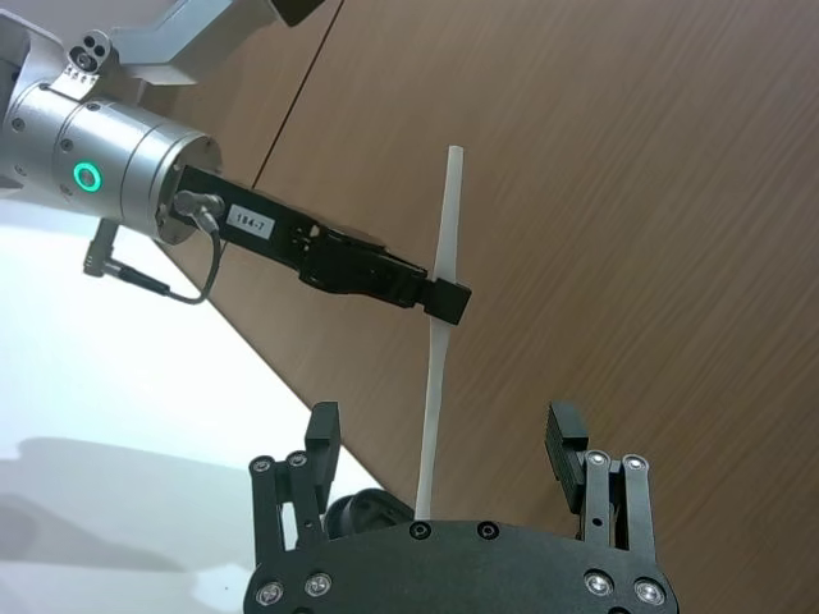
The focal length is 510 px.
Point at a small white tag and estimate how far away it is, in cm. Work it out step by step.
Position in the image: (243, 218)
Edge pixels: (229, 213), (272, 230)
Span in pixels = sqrt((272 - 229)**2 + (230 - 213)**2) = 46 px
Physical span ~ 2.1 cm
Distance from the camera = focal length * physical span / span in pixels = 510 * 2.1 / 46 = 23.3 cm
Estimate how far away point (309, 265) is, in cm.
20.8
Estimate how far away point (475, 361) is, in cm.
51.3
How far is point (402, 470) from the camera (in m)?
0.552
